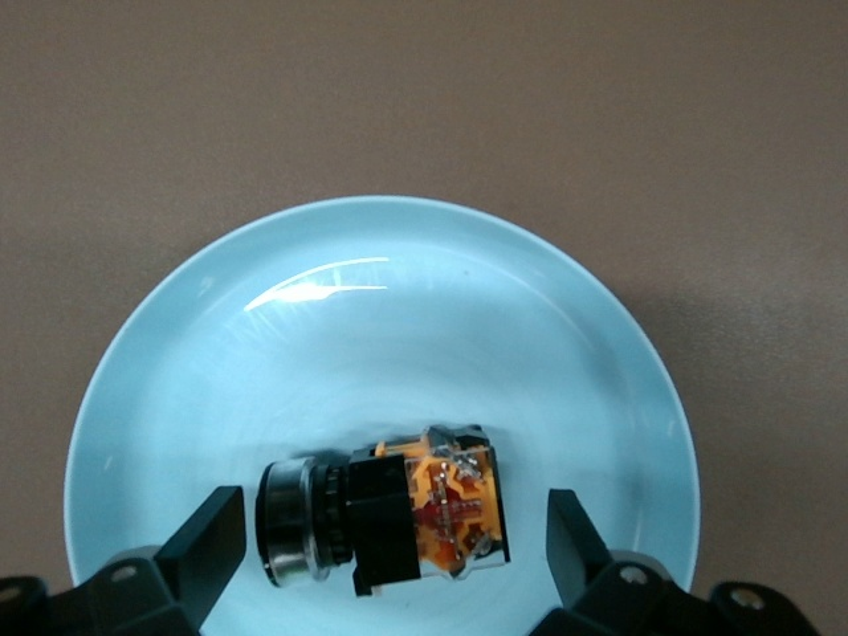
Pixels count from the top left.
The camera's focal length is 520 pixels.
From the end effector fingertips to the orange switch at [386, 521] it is 1.1 in.
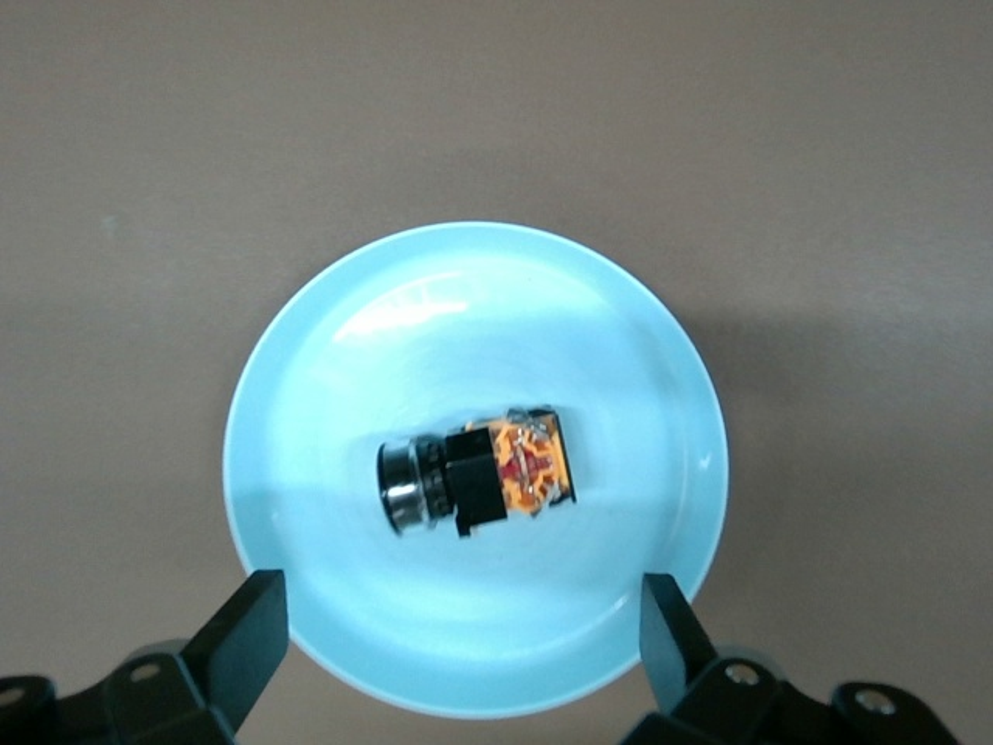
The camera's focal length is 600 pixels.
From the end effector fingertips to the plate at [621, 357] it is 4.3 in.
